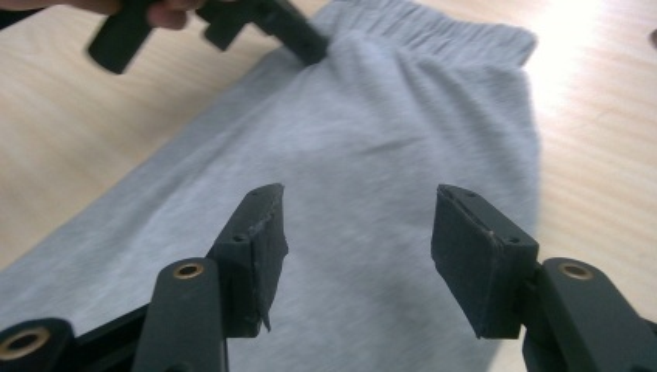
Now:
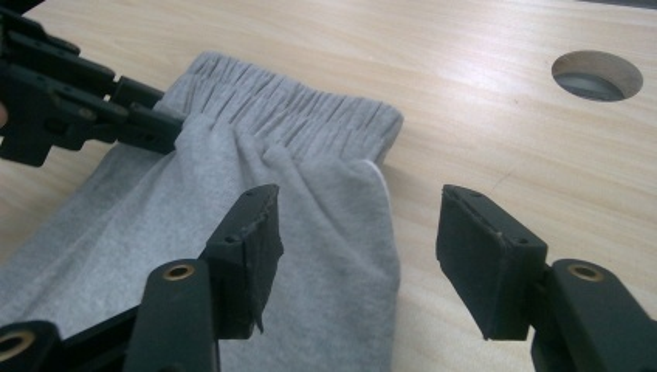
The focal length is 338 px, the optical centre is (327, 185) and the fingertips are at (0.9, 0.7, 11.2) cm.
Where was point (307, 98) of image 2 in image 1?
[449, 24]
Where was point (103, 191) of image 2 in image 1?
[258, 85]
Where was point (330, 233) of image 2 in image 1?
[481, 115]
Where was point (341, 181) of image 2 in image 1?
[491, 77]
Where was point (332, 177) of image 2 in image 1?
[482, 74]
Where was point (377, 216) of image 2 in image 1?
[523, 103]
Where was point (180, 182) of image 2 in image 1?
[338, 77]
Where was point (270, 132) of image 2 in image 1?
[418, 46]
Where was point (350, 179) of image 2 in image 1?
[500, 74]
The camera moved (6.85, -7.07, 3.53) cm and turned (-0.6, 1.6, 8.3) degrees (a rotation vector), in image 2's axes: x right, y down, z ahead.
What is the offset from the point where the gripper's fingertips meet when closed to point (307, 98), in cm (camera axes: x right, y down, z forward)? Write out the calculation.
In image 1: (449, 24)
Lens distortion: small
Corrected for the turn = (449, 24) rotated by (0.6, -1.6, -8.3) degrees = (415, 6)
Shift in x = 415 - 307 = 108 px
Pixels from centre = 415 - 327 = 88 px
Depth = (focal length * move right - pixels from centre * move ahead) / shift = (338 * 6.85 - 88 * 3.53) / 108 = (2315.3 - 310.64) / 108 = 2004.66 / 108 = 18.6 cm
Right of the camera = (x - centre x) * depth / focal length = (307 - 327) * 18.6 / 338 = -1.1 cm
Down from the camera = (y - centre y) * depth / focal length = (98 - 185) * 18.6 / 338 = -4.8 cm
Offset = (right, down, depth) - fingertips = (-1.1, -4.8, 18.6) - (0.9, 0.7, 11.2) = (-2.0, -5.5, 7.4) cm
Between the fingers? no
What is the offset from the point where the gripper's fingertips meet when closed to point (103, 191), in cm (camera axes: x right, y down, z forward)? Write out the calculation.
In image 1: (258, 85)
Lens distortion: small
Corrected for the turn = (258, 85) rotated by (0.6, -1.6, -8.3) degrees = (234, 92)
Shift in x = 234 - 103 = 131 px
Pixels from centre = 234 - 327 = -93 px
Depth = (focal length * move right - pixels from centre * move ahead) / shift = (338 * 6.85 - (-93) * 3.53) / 131 = (2315.3 - (-328.29)) / 131 = 2643.59 / 131 = 20.2 cm
Right of the camera ~ -13.6 cm
Down from the camera ~ 0.3 cm
Offset = (right, down, depth) - fingertips = (-13.6, 0.3, 20.2) - (0.9, 0.7, 11.2) = (-14.5, -0.4, 9.0) cm
Between the fingers? no
